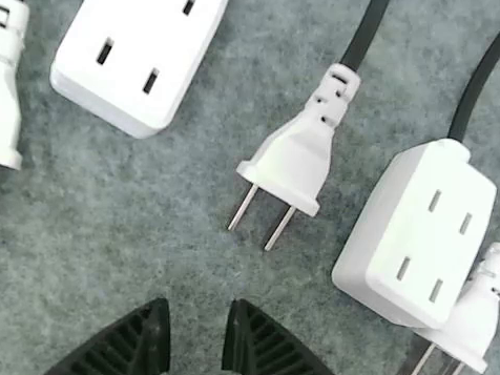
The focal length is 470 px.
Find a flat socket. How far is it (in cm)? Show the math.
Pixel: (143, 56)
Opposite edges: (79, 10), (196, 69)
Apparent span = √((196 − 79)² + (69 − 10)²) = 131 px
Real span ≈ 3.4 cm
Depth = focal length × real span ÷ apparent span = 470 × 3.4 ÷ 131 = 12.2 cm
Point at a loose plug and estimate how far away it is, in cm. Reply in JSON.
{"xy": [289, 166], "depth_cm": 13.6}
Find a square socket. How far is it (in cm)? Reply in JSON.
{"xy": [415, 234], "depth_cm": 14.0}
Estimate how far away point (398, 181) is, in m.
0.147
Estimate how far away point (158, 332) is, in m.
0.116
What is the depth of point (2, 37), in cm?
12.4
